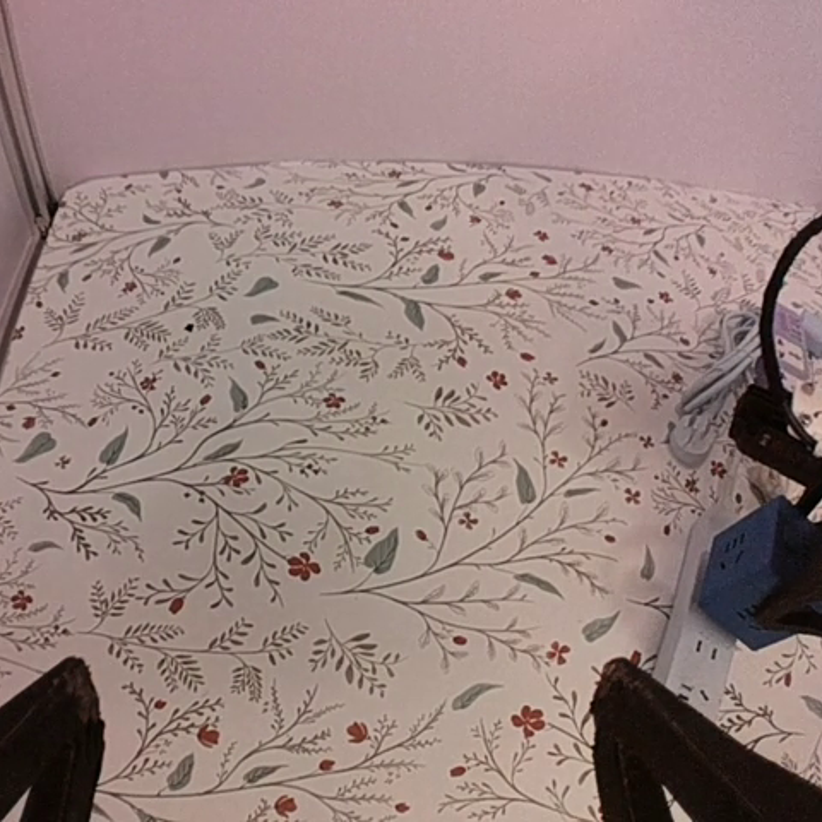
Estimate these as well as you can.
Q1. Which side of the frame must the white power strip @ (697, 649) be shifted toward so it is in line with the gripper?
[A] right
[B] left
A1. B

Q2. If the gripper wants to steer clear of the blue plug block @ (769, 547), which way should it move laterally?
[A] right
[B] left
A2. B

